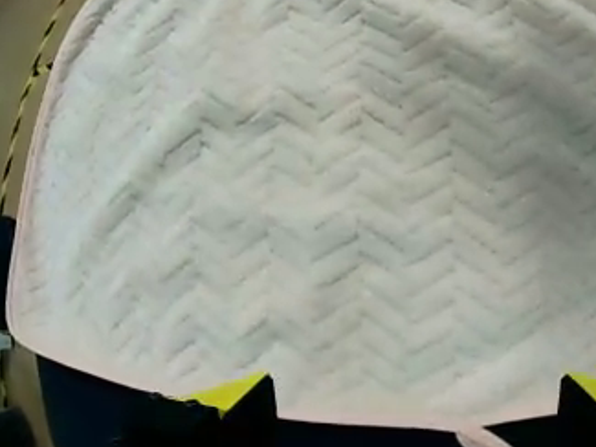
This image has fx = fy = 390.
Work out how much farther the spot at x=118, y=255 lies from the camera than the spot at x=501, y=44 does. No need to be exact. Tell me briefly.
About 45 mm.
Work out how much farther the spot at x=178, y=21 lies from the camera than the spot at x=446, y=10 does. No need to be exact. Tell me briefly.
About 54 mm.
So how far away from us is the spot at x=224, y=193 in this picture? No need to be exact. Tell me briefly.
Somewhere near 224 mm.
